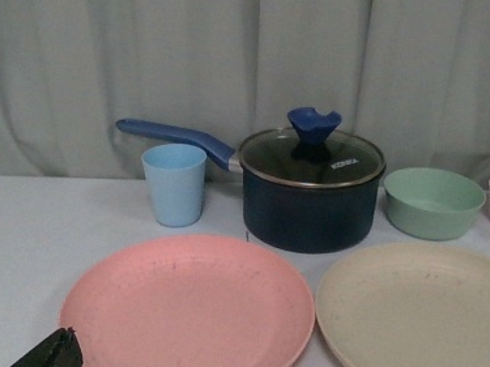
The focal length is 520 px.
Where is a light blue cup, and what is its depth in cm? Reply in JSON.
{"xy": [173, 165], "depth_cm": 65.0}
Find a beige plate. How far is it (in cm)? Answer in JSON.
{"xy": [417, 318], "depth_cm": 48.6}
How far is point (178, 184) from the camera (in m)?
0.600
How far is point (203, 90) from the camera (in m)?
0.653
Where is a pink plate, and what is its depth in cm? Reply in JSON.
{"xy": [187, 321], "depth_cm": 48.3}
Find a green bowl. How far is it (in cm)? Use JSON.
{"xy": [439, 216], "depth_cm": 58.7}
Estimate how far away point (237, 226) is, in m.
0.643
